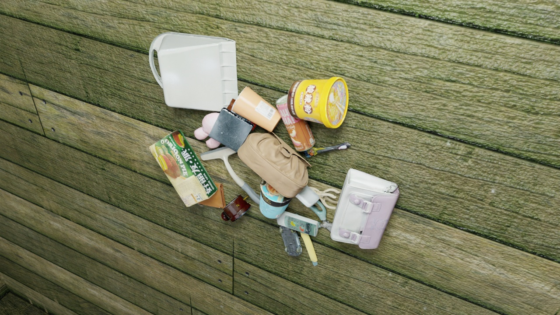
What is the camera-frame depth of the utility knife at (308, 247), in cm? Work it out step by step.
Edges: (303, 232), (316, 265)
Actual size across the line of sight ≈ 11.7 cm
Apparent size = √((316 - 303)² + (265 - 232)²) = 35 px
Focal length ≈ 400 px
Distance = focal length · actual size / apparent size = 400 · 11.7 / 35 = 133.7 cm
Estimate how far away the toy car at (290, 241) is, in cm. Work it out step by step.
Edges: (287, 227), (295, 256)
Actual size across the line of sight ≈ 9.8 cm
Apparent size = √((295 - 287)² + (256 - 227)²) = 30 px
Distance = focal length · actual size / apparent size = 400 · 9.8 / 30 = 130.7 cm
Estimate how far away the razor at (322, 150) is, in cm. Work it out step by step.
Edges: (303, 154), (349, 143)
Actual size across the line of sight ≈ 12.7 cm
Apparent size = √((349 - 303)² + (154 - 143)²) = 47 px
Distance = focal length · actual size / apparent size = 400 · 12.7 / 47 = 108.1 cm
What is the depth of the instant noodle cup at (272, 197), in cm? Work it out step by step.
Edges: (260, 183), (289, 202)
Actual size across the line of sight ≈ 10.7 cm
Apparent size = √((289 - 260)² + (202 - 183)²) = 35 px
Distance = focal length · actual size / apparent size = 400 · 10.7 / 35 = 122.3 cm
